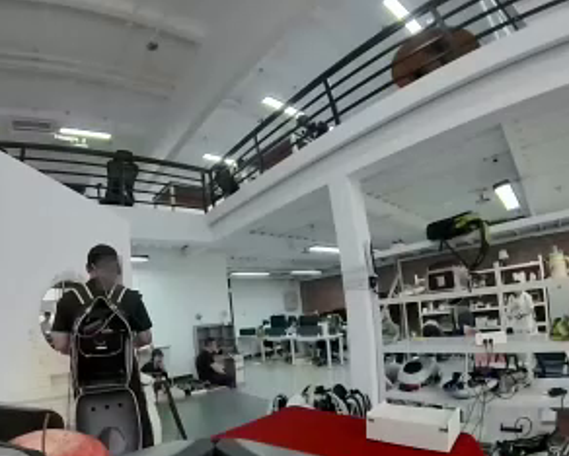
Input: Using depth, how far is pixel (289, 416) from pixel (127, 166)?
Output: 443.7 cm.
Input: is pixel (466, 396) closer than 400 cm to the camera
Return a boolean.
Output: True
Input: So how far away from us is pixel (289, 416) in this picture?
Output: 99.0 cm.
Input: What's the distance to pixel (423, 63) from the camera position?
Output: 267.9 cm.
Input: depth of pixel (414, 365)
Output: 256.0 cm.
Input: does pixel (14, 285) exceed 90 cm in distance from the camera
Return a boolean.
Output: True
